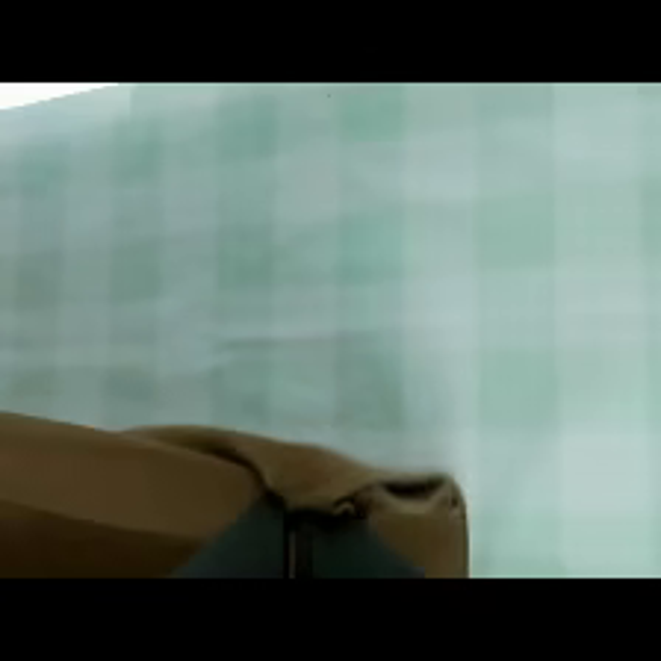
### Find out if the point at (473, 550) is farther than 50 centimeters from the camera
no

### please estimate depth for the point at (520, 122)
37.3 centimeters

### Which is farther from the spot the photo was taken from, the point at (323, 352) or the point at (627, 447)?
the point at (323, 352)

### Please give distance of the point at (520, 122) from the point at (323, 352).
16.7 centimeters

